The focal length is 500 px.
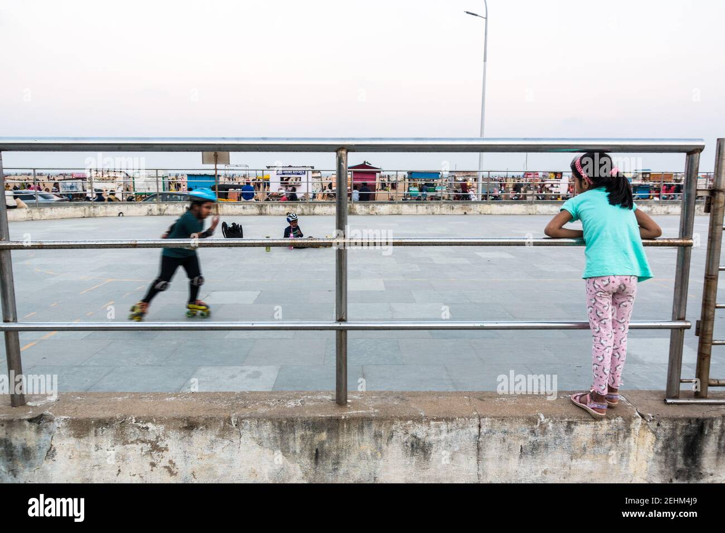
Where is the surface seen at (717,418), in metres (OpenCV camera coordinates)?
(1.68, 0.72, 2.38)

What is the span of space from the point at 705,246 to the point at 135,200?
2262 centimetres

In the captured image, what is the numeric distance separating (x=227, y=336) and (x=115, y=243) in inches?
118

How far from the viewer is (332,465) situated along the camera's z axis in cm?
238

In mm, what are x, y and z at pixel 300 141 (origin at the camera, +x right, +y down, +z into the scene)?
(-281, -564, 2271)

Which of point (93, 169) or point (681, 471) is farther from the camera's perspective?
point (93, 169)

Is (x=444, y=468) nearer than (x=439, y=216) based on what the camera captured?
Yes

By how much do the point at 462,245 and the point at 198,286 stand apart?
13.5ft

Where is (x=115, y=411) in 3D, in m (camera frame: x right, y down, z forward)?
(-1.18, 0.69, 2.39)

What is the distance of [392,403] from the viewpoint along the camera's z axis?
2.50 meters

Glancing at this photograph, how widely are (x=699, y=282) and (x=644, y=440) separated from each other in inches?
267

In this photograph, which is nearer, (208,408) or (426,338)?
(208,408)

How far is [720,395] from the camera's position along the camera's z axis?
8.46 feet

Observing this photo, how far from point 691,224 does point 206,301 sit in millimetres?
5669

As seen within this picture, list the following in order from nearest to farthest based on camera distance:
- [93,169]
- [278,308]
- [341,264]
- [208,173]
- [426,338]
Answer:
[341,264]
[426,338]
[278,308]
[93,169]
[208,173]

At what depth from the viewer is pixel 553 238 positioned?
241 centimetres

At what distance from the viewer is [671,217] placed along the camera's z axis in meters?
21.0

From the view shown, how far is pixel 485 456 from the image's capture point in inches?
94.0

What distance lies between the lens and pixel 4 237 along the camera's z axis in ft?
7.53

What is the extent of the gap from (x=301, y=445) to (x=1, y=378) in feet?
6.95

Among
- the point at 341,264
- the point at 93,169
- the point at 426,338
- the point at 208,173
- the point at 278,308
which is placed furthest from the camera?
the point at 208,173

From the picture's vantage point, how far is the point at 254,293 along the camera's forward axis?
715cm

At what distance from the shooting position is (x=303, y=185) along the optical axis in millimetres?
22281
